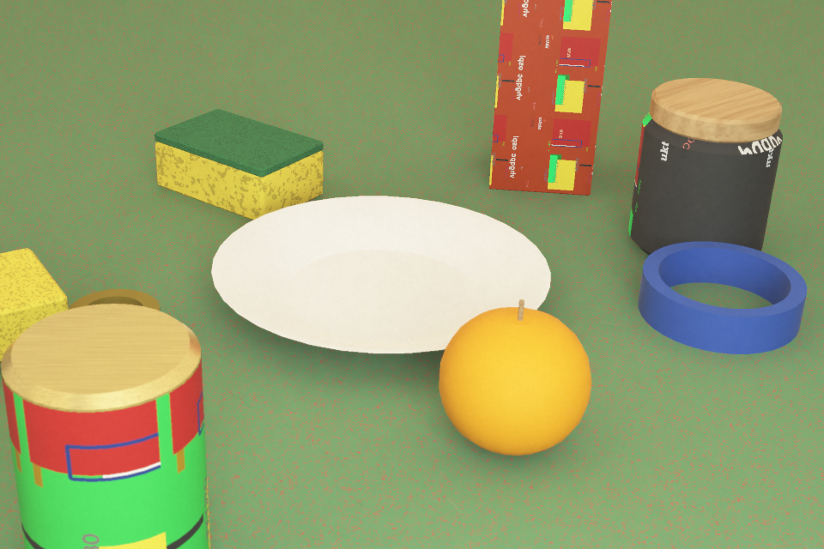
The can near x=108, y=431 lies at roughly 45 cm from the camera.
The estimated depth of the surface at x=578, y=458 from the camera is 61 cm.
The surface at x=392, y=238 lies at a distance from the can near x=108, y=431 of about 37 cm.
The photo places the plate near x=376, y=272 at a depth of 77 cm.
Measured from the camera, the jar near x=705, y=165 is 76 cm away.
